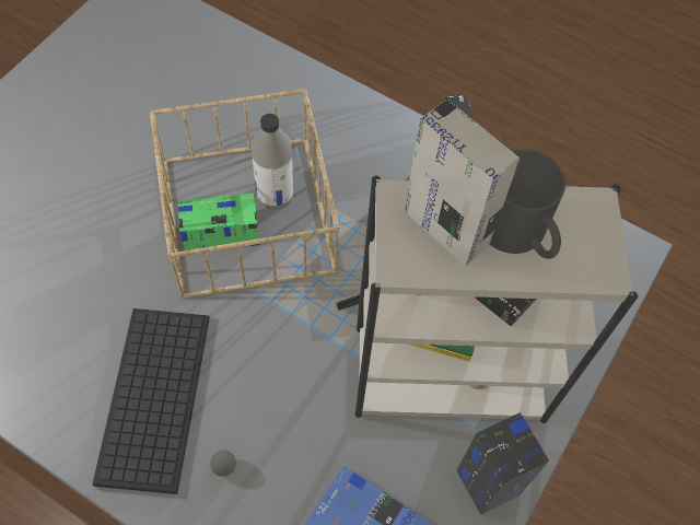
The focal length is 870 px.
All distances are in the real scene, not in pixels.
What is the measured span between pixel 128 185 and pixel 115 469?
538 millimetres

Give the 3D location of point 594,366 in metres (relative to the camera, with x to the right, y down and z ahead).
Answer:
(0.413, 0.176, 1.463)

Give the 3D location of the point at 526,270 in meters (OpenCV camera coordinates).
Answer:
(0.210, 0.010, 1.028)

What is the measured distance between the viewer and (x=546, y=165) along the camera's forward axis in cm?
100.2

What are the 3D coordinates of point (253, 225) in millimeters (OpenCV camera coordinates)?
(-167, -63, 1491)

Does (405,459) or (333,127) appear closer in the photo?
(405,459)

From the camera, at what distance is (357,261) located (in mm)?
1544

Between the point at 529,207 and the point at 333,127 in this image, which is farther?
the point at 333,127

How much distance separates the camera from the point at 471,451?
125.2 centimetres

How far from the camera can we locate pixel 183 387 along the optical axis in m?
1.401

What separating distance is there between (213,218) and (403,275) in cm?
56.2

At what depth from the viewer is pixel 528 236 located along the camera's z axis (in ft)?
3.300

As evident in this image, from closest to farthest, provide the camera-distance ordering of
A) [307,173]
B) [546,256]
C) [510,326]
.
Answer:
1. [546,256]
2. [510,326]
3. [307,173]

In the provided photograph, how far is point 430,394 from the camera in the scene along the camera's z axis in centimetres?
141.1

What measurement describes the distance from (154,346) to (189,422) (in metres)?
0.145

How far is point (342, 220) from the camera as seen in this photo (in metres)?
1.584

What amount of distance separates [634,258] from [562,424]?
1.168ft

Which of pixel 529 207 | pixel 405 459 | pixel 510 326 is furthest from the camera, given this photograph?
pixel 405 459

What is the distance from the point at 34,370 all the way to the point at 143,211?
1.123 feet

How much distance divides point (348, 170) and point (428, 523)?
0.668m

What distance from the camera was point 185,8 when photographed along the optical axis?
1823 millimetres

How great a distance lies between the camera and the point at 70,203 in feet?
5.186
